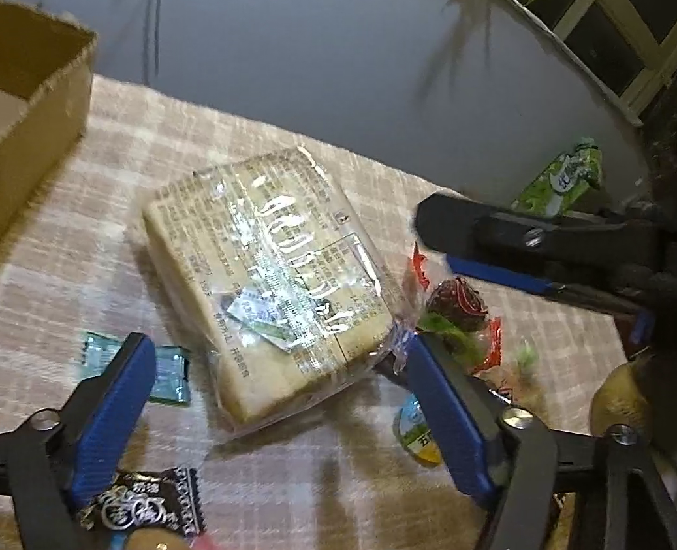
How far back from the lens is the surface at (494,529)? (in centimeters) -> 5.2
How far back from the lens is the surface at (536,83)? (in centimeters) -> 70.2
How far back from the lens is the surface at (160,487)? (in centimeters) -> 12.1
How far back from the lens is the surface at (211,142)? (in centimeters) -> 23.9
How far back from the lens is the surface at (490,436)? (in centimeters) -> 7.6
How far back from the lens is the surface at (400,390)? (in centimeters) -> 21.2
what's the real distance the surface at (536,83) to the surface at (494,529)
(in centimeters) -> 87.4
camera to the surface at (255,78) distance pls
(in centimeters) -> 62.2
